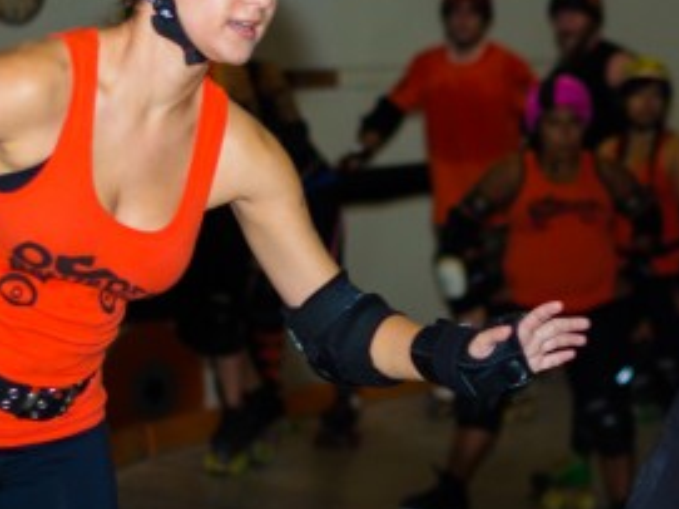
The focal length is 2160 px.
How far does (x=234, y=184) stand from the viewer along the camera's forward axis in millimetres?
3001

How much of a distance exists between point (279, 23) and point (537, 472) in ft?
10.3

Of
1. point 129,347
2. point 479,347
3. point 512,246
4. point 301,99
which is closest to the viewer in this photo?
point 479,347

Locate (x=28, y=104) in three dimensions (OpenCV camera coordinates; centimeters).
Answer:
(-40, -19, 282)

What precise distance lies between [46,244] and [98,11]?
20.5 feet

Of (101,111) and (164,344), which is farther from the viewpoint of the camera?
(164,344)

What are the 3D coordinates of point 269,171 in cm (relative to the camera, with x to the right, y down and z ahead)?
(-10, -12, 303)

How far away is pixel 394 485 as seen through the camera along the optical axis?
7.11 metres

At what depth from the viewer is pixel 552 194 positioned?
6378mm

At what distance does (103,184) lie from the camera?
9.40 feet

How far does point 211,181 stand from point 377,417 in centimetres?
553

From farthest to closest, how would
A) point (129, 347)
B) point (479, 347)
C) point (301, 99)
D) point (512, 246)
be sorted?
point (301, 99)
point (129, 347)
point (512, 246)
point (479, 347)

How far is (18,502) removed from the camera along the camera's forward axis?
2.97 meters

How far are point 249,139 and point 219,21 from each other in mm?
231

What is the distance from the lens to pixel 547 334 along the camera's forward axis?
2.82m

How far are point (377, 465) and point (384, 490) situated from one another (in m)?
0.45

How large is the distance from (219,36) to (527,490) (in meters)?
4.46

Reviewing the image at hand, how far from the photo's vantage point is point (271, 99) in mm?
6821

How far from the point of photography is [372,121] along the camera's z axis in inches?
345

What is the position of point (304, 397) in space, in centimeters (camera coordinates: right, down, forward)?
(-14, 57, 866)

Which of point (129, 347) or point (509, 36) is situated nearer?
point (129, 347)

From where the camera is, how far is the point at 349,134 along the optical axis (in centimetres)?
967

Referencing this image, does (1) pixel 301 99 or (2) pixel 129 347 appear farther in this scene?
(1) pixel 301 99
